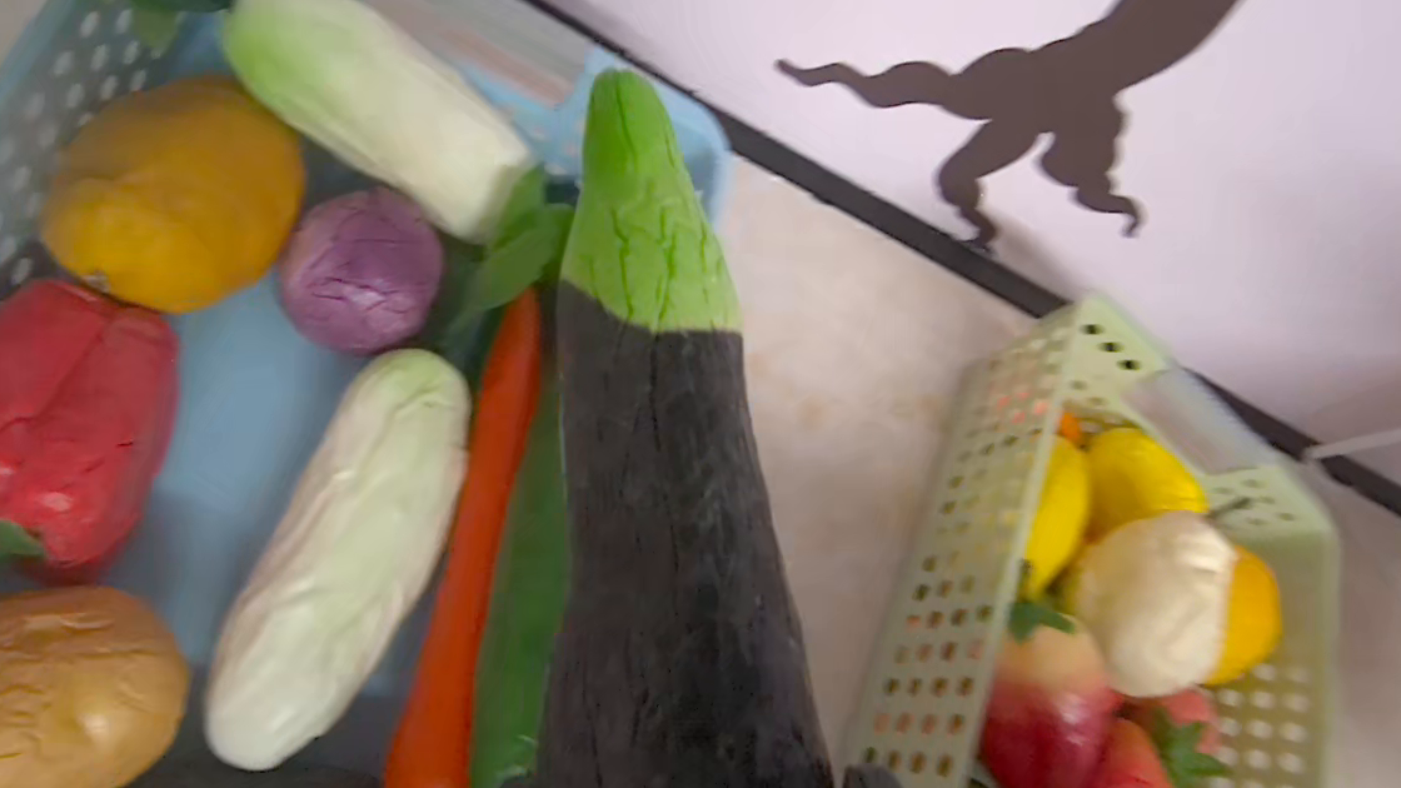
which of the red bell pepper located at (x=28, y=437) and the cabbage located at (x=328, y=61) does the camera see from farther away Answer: cabbage
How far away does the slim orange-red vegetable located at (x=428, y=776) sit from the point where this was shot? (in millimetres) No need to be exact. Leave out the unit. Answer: 244
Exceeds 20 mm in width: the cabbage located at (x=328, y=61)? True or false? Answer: True
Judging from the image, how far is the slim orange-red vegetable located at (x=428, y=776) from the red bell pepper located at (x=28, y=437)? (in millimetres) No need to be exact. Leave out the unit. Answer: 139
